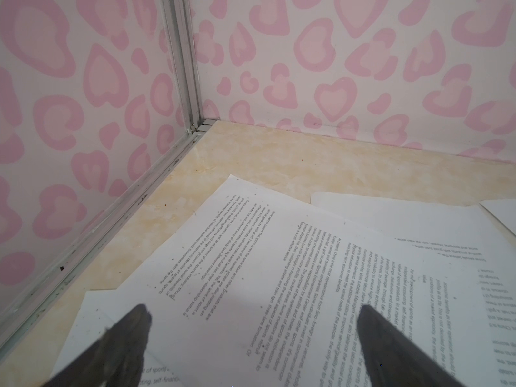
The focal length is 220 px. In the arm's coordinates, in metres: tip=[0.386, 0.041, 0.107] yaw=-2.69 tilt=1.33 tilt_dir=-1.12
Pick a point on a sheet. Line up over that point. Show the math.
Sheet: at (253, 288)
Where the gripper would land: (247, 378)
Error right in the picture ≈ 0.006 m
Error up in the picture ≈ 0.063 m
Picture right, in the arm's axes = (cos(yaw), sin(yaw)) = (cos(-2.69), sin(-2.69)) = (-0.900, -0.436)
Picture up, in the arm's axes = (-sin(yaw), cos(yaw)) = (0.436, -0.900)
Move = error right · picture right + error up · picture up = 0.006 · (-0.900, -0.436) + 0.063 · (0.436, -0.900) = (0.022, -0.059) m
Goal = tip + move = (0.386, 0.041) + (0.022, -0.059) = (0.408, -0.018) m
Distance to move = √(0.022² + (-0.059)²) = 0.063 m
Lined up before moving (within 0.02 m)? 0.063 ≥ 0.02, so no
